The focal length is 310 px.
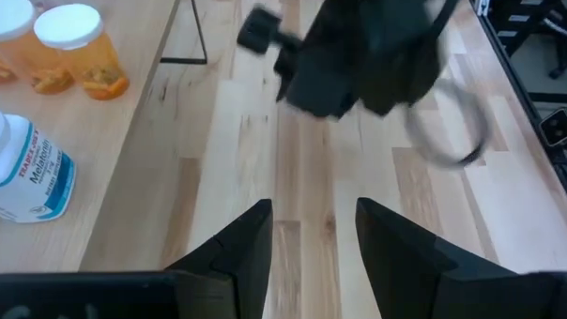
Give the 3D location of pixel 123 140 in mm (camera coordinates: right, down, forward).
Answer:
(-132, -16, 251)

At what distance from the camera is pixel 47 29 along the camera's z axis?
0.223 m

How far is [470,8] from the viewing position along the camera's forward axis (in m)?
0.630

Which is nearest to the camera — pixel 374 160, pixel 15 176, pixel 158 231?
pixel 15 176

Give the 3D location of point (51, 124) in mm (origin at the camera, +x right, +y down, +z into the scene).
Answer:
(-197, -30, 257)

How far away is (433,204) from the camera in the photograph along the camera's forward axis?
394 mm

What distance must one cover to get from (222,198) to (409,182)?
9.82 inches

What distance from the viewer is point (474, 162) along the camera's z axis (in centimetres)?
42.9

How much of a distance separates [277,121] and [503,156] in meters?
0.335

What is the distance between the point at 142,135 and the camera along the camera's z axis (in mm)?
434

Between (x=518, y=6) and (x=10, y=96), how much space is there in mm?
969

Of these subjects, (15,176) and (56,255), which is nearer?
(15,176)

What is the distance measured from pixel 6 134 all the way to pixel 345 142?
36.5 centimetres

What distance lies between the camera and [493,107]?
19.10 inches

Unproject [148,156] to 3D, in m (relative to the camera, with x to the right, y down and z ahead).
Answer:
(-0.184, -0.004, 0.416)

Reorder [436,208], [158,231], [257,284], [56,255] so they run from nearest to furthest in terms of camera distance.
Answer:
1. [257,284]
2. [56,255]
3. [158,231]
4. [436,208]

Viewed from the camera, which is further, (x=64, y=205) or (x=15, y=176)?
(x=64, y=205)

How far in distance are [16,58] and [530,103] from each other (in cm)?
66.7

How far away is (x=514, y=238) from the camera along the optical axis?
0.373m

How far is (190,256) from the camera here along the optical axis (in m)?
0.066

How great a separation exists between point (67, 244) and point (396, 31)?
258 millimetres

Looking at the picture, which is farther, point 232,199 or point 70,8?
point 232,199

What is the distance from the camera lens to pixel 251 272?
7.1 centimetres
